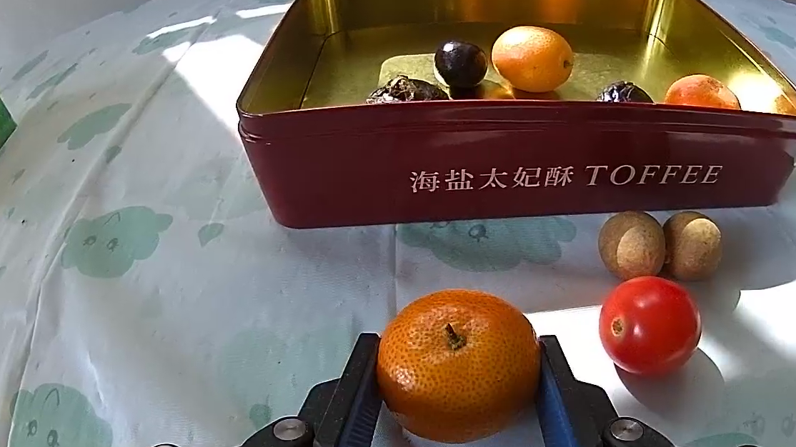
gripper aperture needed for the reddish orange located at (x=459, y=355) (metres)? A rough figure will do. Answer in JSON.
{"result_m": 0.04}
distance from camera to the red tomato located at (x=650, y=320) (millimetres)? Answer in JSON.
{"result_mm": 110}
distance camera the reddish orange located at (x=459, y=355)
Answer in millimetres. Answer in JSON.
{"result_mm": 96}
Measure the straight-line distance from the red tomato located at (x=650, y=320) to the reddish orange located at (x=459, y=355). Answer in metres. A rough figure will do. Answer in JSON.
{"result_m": 0.05}
